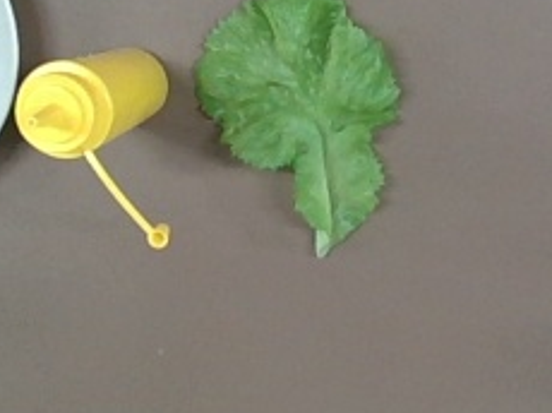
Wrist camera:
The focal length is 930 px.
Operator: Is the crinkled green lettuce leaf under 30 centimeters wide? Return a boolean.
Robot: true
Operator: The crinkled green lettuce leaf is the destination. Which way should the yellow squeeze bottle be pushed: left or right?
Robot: right
